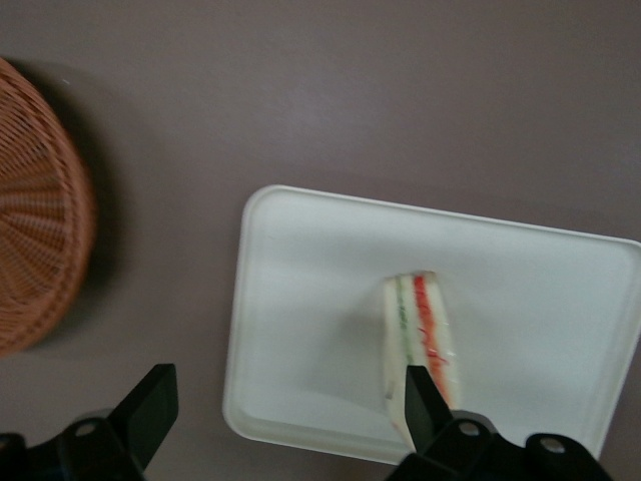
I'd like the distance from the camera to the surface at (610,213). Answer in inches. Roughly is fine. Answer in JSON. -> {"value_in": 14}
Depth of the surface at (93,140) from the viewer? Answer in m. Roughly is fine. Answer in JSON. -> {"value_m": 0.37}
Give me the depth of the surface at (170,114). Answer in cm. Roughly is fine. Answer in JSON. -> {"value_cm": 36}
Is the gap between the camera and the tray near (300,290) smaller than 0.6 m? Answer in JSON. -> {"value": true}
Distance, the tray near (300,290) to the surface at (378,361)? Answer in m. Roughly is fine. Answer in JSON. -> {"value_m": 0.11}
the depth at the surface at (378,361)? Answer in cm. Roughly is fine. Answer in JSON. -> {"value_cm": 39}
